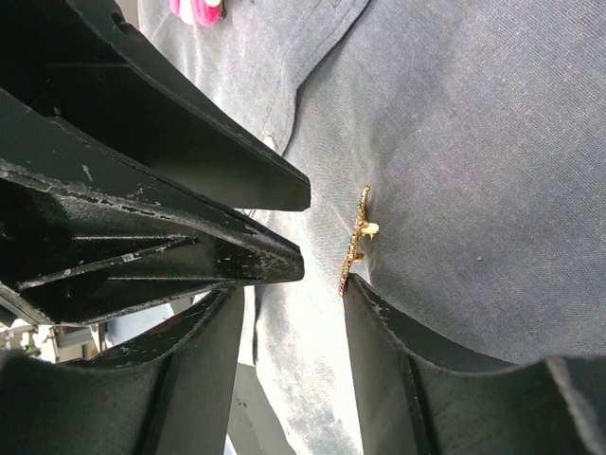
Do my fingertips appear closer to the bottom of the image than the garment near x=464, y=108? Yes
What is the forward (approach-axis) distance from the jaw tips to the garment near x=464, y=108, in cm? Approximately 2.2 centimetres
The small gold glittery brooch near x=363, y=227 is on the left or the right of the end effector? Right
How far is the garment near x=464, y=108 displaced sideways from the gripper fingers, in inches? Right 2.1 inches
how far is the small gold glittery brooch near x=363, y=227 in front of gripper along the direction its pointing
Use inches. Approximately 0.6 inches
